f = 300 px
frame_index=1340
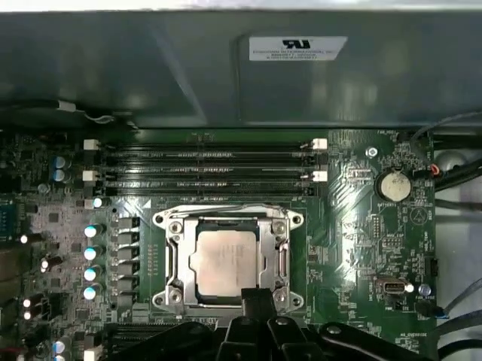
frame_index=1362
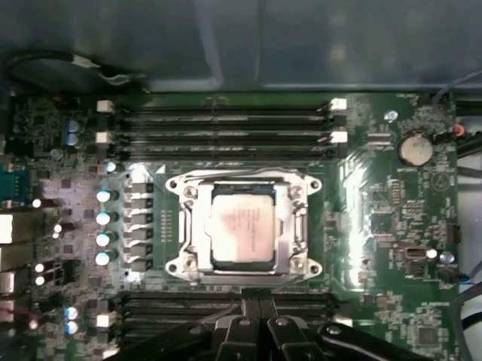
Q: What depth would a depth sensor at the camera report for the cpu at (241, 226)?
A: About 7.6 inches
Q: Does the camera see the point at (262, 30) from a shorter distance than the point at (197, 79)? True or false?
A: True
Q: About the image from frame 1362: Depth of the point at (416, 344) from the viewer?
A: About 7.7 inches
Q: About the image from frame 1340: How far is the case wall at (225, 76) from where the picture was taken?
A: About 4.9 inches
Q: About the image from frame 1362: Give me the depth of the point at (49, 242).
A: About 8.0 inches
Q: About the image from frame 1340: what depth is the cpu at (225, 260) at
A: About 7.7 inches
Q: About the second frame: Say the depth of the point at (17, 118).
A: About 7.9 inches
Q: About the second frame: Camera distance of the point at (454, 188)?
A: About 7.8 inches
